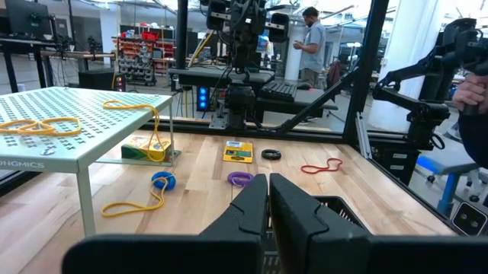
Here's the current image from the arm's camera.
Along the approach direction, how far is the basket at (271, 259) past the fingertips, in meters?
approximately 0.110 m
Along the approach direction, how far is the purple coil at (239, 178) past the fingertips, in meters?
approximately 0.354 m
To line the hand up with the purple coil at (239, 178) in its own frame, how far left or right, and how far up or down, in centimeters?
2.5 cm to the left; 19.4 cm down
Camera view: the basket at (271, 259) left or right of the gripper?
right
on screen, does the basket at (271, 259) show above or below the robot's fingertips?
below
